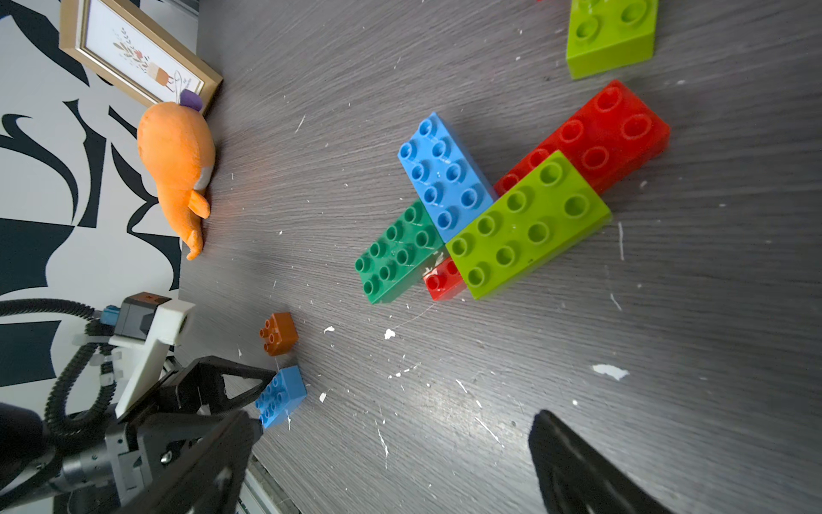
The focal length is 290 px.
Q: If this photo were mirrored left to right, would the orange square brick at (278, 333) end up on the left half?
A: no
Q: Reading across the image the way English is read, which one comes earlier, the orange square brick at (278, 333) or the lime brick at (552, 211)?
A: the orange square brick
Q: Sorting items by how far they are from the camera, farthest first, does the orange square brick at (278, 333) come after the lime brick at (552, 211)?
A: no
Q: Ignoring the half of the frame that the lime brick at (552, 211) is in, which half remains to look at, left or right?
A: left
